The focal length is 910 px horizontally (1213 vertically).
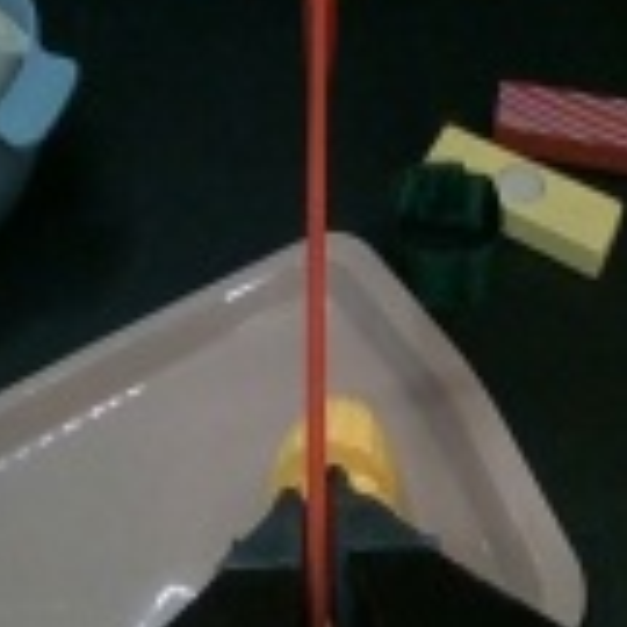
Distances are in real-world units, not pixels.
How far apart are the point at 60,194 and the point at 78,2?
0.11 meters

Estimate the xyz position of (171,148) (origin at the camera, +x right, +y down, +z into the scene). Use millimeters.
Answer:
(-63, -54, 404)

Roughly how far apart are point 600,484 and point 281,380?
115mm

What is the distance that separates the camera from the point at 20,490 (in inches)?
12.04

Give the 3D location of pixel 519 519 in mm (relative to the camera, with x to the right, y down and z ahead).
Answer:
(66, 50, 291)

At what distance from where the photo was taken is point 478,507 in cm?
30.1

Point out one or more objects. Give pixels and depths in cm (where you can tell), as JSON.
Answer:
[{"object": "knife", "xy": [322, 159]}, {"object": "pink tray", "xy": [14, 624], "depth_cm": 27.9}]

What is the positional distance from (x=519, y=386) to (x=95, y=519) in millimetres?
154

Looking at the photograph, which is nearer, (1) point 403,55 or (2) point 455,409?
(2) point 455,409

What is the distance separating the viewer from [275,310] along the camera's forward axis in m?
0.35

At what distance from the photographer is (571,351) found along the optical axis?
13.47 inches

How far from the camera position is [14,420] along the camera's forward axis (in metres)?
0.31

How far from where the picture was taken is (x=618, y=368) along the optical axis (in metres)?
0.34

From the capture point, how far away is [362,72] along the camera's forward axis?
437 millimetres

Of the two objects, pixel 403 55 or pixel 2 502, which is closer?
pixel 2 502

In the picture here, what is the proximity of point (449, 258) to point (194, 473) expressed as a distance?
114 millimetres

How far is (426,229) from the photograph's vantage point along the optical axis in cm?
35.6
